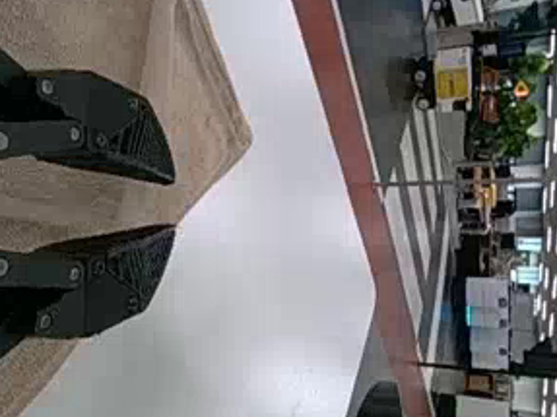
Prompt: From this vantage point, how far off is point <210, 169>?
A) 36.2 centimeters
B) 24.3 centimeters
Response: A

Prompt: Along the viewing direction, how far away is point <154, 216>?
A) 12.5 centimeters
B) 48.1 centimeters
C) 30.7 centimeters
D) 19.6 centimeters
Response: C

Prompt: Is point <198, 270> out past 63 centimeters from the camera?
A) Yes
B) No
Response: B

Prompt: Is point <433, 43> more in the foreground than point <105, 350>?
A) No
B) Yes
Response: A

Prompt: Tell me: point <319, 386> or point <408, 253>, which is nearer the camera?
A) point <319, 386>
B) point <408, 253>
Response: A

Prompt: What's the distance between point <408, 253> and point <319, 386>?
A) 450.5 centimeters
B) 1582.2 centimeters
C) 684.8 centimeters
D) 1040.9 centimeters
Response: A

